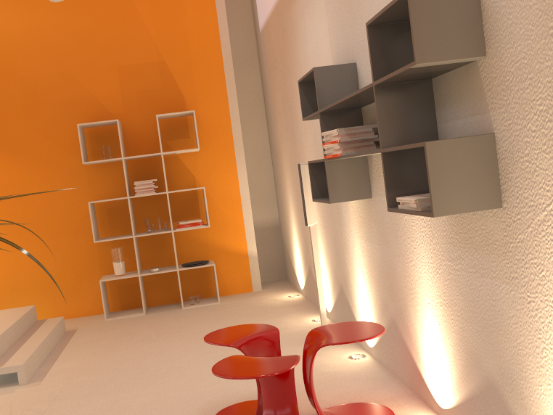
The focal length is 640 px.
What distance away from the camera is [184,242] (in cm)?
693

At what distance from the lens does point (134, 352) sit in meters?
5.04

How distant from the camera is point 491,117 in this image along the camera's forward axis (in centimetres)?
228

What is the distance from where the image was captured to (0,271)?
664cm

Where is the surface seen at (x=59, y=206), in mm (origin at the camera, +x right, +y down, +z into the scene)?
(-2294, -12, 6713)

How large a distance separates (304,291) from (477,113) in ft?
13.9

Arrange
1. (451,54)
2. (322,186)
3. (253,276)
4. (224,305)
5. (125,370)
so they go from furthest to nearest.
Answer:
1. (253,276)
2. (224,305)
3. (125,370)
4. (322,186)
5. (451,54)

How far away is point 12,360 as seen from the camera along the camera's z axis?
466cm

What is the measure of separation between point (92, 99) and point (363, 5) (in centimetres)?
405

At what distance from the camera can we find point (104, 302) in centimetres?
645

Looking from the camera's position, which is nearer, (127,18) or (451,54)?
(451,54)

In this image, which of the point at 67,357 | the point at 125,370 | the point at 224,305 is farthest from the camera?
the point at 224,305

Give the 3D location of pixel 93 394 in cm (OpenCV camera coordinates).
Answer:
(-119, 121, 412)

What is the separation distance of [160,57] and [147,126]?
75 centimetres

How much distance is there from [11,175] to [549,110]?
5.90m

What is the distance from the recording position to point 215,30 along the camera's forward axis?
690 centimetres

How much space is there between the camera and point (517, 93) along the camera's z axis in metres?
2.10

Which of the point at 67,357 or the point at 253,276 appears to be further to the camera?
the point at 253,276

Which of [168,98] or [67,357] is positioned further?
[168,98]

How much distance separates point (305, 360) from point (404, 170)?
3.76ft

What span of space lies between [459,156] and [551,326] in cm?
63

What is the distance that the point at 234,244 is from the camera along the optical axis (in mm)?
7016

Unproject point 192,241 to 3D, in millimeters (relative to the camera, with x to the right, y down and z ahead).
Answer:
(-910, 374, 6943)
